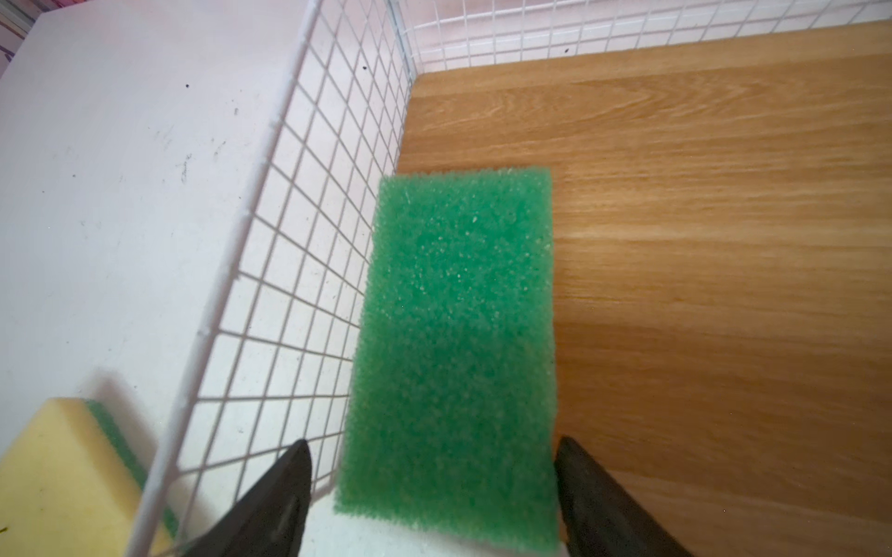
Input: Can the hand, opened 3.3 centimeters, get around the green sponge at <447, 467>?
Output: No
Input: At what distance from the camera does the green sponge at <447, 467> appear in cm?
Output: 9.6 centimeters
